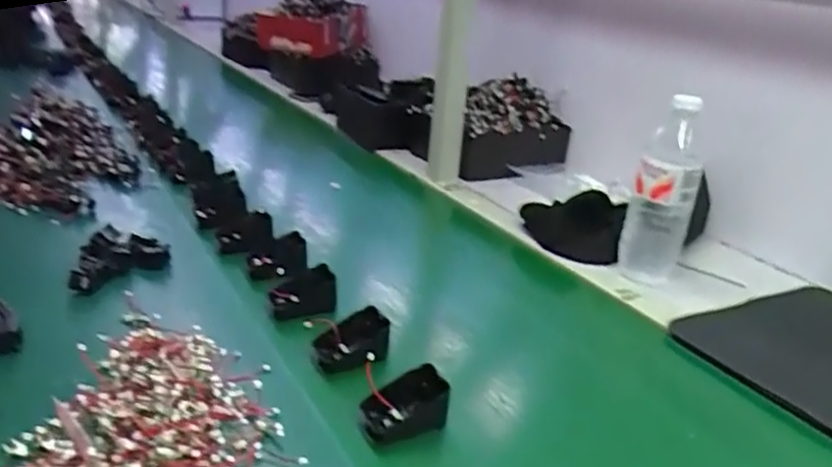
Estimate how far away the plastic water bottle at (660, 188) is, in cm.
82.3
